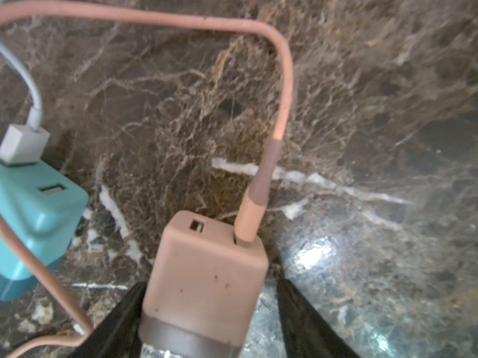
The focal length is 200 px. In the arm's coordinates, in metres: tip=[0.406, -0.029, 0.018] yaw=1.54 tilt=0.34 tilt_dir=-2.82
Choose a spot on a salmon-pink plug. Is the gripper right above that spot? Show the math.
Salmon-pink plug: pixel (205, 272)
Where the gripper would land: (210, 291)
Error right in the image ≈ 0.001 m
Error up in the image ≈ 0.024 m
Image right, in the arm's axes = (cos(yaw), sin(yaw)) = (cos(1.54), sin(1.54)) = (0.031, 1.000)
Image up, in the arm's axes = (-sin(yaw), cos(yaw)) = (-1.000, 0.031)
Move = error right × image right + error up × image up = 0.001 × (0.031, 1.000) + 0.024 × (-1.000, 0.031) = (-0.024, 0.002) m
Target = tip + move = (0.406, -0.029) + (-0.024, 0.002) = (0.382, -0.027) m
Length of the move = √((-0.024)² + 0.002²) = 0.024 m
Lined up (within 0.02 m)? 0.024 ≥ 0.02, so no
